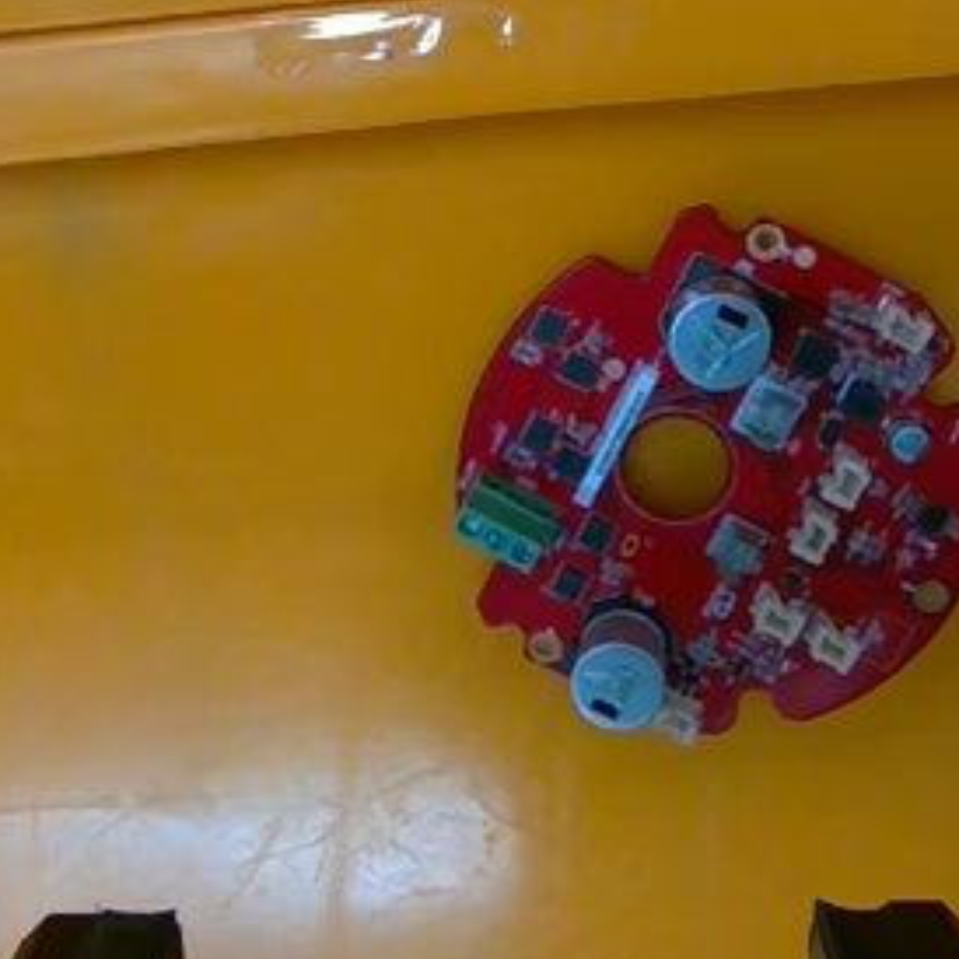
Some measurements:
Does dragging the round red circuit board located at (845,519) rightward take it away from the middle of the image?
Yes
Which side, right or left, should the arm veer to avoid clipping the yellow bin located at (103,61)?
Right
